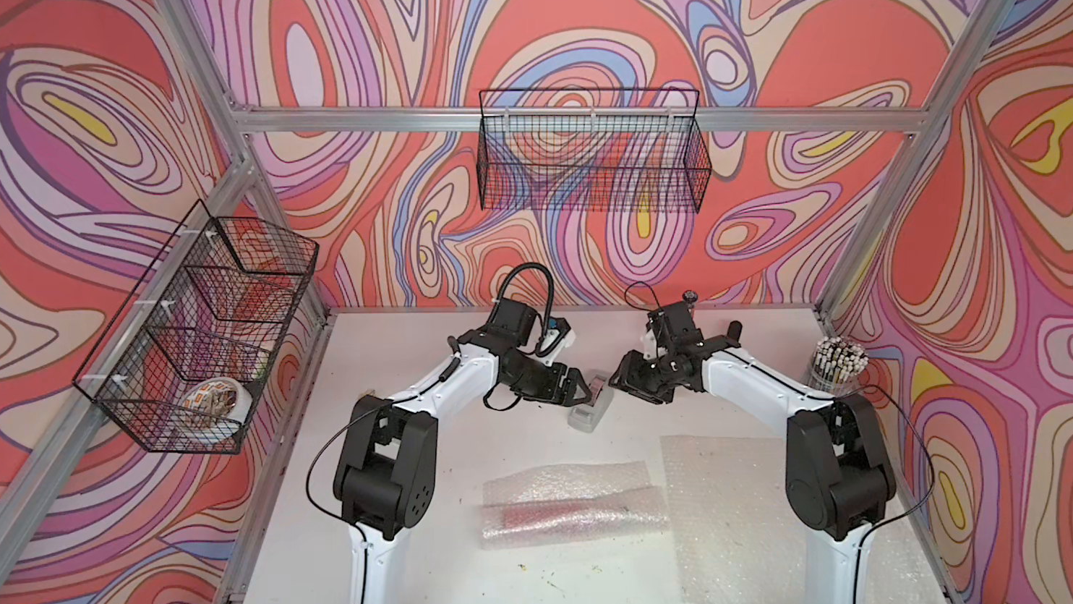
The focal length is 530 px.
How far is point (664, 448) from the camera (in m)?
1.000
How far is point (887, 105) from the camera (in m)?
0.917
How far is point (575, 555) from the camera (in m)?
0.869
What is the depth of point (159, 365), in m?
0.715
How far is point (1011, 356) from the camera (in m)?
0.764
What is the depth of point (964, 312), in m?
0.852
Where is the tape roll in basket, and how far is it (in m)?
(228, 398), 0.727 m
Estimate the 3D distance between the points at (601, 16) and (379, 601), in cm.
88.0
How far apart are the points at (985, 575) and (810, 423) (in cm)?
56.0
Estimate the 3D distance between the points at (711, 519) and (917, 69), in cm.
81.8
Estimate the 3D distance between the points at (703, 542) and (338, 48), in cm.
99.8
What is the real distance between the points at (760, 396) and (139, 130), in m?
0.891
